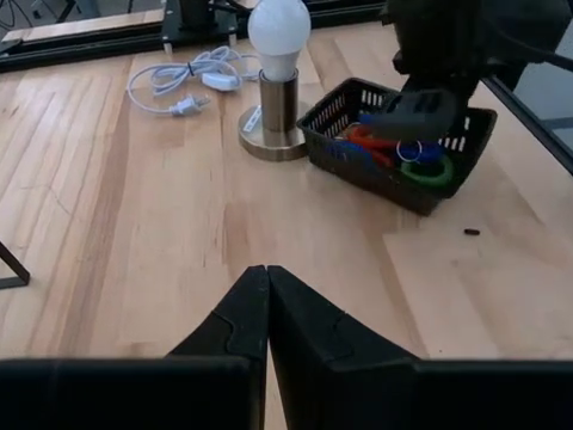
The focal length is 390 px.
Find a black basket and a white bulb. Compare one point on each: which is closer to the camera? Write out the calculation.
Black basket: pixel (357, 97), depth ~ 41.9 cm
White bulb: pixel (281, 19), depth ~ 34.6 cm
Compare the depths: 34.6 < 41.9
Answer: white bulb
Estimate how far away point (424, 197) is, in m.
0.336
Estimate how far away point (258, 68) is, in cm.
56.1
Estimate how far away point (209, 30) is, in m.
0.623
